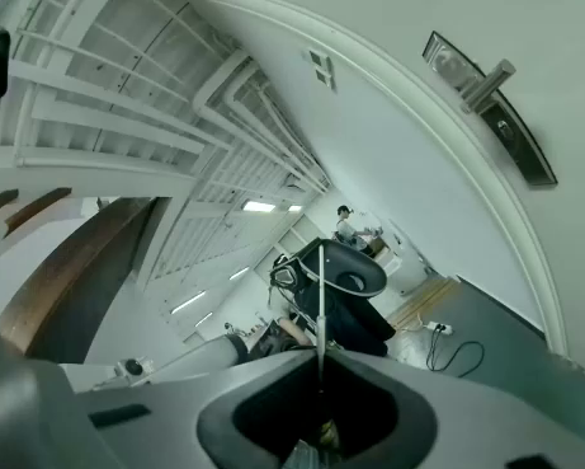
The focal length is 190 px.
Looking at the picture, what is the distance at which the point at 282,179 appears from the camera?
3.76 m

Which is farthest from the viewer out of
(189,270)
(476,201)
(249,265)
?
(249,265)

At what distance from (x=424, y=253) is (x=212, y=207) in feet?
9.19

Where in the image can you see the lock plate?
(491, 111)

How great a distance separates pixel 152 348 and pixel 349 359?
8.278 ft

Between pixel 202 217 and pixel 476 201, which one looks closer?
pixel 476 201

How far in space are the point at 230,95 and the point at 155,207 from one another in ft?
4.11

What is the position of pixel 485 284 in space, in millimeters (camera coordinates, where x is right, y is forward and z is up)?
(1092, 745, -256)

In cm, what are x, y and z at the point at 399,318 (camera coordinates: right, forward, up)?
(113.0, 172.7, -88.9)

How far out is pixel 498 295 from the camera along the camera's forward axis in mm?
657

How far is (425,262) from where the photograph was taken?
2080 mm

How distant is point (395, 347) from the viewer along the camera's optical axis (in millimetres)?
1273

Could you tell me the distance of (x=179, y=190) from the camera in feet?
5.69

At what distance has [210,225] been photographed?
293.2 centimetres

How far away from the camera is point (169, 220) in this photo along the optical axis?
6.191ft

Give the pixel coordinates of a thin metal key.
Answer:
(321,301)

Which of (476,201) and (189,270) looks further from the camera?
(189,270)

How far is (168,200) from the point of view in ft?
5.67

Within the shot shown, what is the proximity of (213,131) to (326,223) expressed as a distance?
153.46 inches
